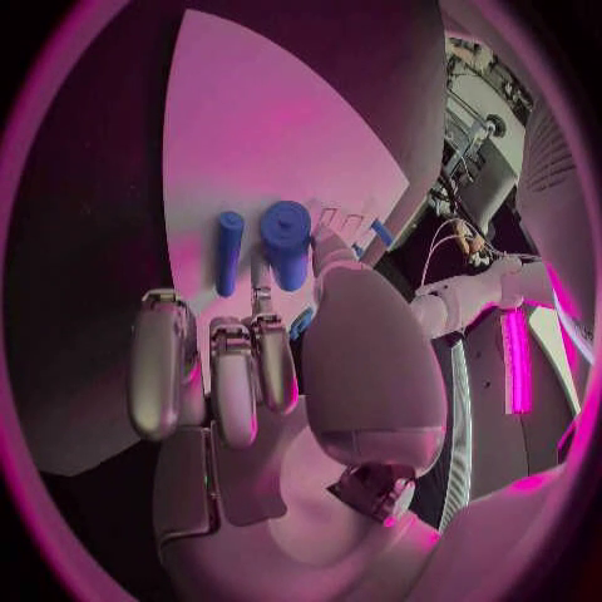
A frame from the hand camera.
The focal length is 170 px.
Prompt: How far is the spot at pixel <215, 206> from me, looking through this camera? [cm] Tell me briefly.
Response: The spot at pixel <215, 206> sits about 8.0 cm away.

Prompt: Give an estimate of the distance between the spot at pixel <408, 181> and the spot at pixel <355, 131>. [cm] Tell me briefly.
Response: Approximately 25.5 cm.

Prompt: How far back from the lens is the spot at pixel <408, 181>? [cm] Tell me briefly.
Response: 26.4 cm or so.

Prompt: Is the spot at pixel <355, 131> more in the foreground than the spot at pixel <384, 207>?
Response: Yes

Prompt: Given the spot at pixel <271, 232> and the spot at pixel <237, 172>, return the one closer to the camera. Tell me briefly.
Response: The closer one is the spot at pixel <237, 172>.

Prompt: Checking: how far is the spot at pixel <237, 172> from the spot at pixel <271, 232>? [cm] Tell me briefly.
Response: I'd say 4.1 cm.

